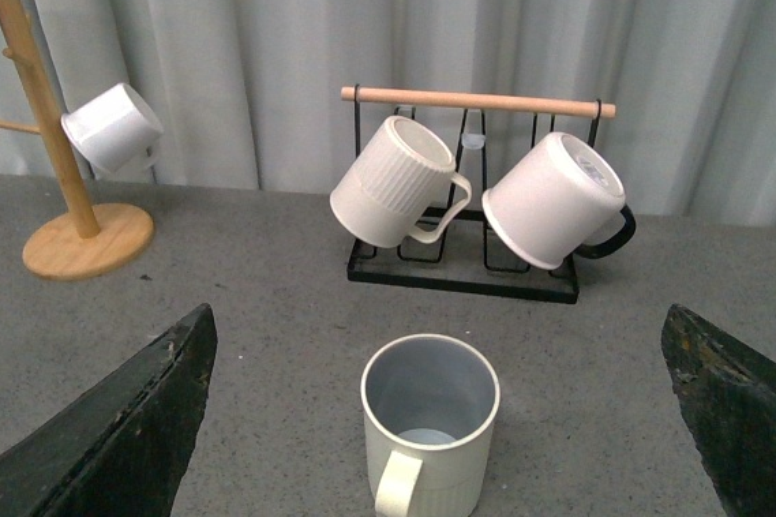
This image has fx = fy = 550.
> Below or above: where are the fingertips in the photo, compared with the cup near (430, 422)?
above
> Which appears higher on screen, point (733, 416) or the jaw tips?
the jaw tips
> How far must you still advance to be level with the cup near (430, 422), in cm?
18.5 centimeters
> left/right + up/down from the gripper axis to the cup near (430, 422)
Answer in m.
0.025 meters to the right and 0.273 meters down
